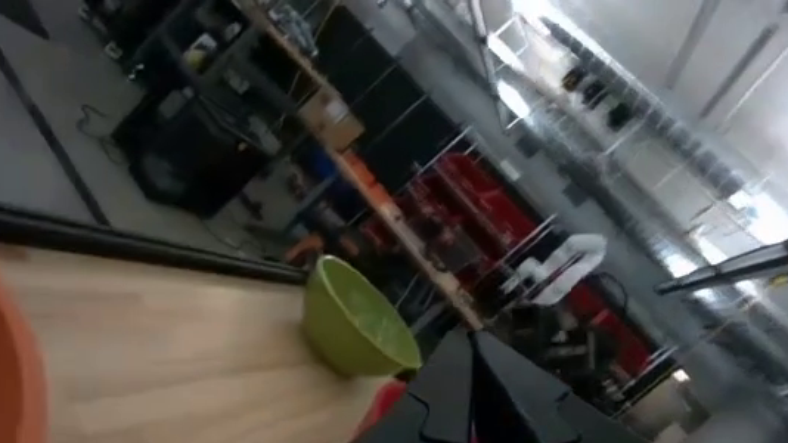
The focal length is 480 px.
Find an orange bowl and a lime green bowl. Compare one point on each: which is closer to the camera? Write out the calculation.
Orange bowl: at (2, 383), depth ≈ 16.6 cm
Lime green bowl: at (359, 334), depth ≈ 54.6 cm
Comparison: 16.6 < 54.6
Closer: orange bowl
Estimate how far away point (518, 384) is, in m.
0.077
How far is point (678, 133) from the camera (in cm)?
353.0
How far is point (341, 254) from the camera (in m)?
3.044
